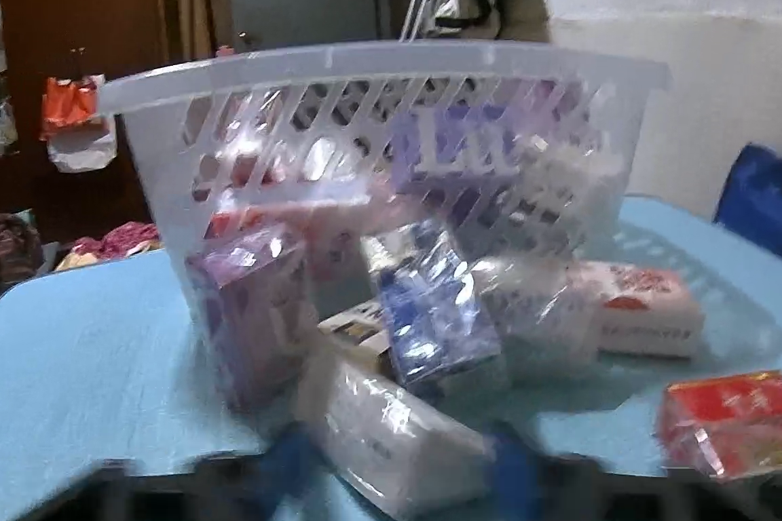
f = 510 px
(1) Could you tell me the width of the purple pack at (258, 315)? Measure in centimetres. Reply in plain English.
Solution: The width of the purple pack at (258, 315) is 4.2 cm.
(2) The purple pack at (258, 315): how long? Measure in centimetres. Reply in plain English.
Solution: The estimated length of the purple pack at (258, 315) is 6.1 cm.
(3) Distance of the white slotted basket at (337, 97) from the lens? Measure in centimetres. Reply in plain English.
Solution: Looking through the camera, the white slotted basket at (337, 97) is about 18.8 cm away.
